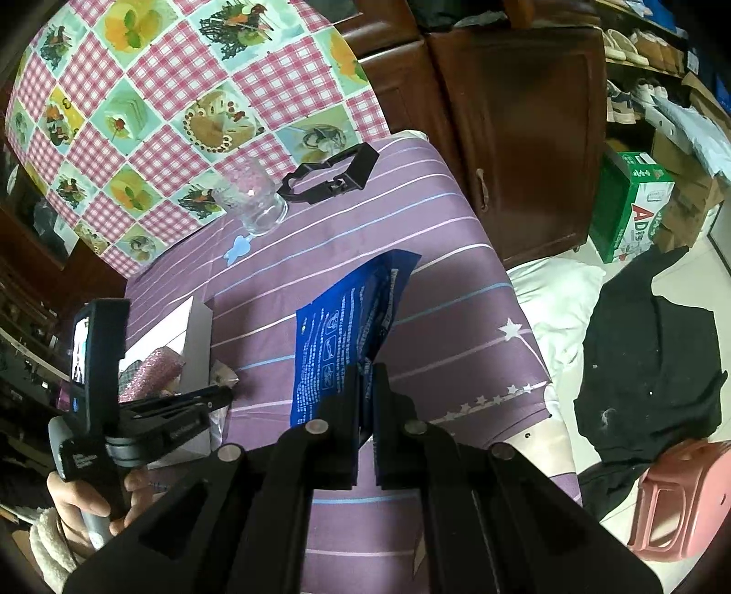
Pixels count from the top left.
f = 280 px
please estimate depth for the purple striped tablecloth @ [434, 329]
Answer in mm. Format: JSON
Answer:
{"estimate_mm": 208}
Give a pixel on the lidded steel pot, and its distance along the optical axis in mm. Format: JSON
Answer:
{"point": null, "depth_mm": null}
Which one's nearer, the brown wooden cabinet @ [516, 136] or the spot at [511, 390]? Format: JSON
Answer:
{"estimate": "spot at [511, 390]"}
